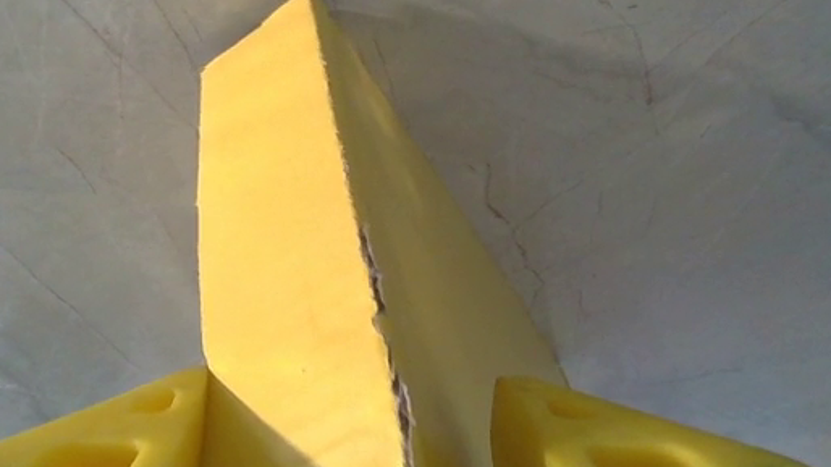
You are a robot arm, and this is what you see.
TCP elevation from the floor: 80 mm
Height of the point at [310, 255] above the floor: 67 mm
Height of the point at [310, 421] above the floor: 90 mm
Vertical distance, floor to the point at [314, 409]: 88 mm
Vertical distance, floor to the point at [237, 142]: 36 mm
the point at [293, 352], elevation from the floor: 80 mm
